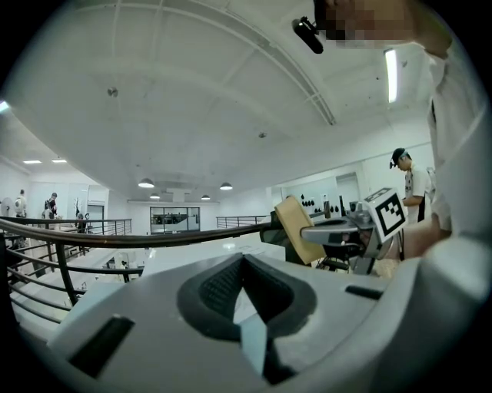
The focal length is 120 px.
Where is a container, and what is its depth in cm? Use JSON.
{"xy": [296, 226], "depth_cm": 22.2}
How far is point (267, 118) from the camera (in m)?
2.791
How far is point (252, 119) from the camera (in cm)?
284.8
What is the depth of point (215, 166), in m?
4.924
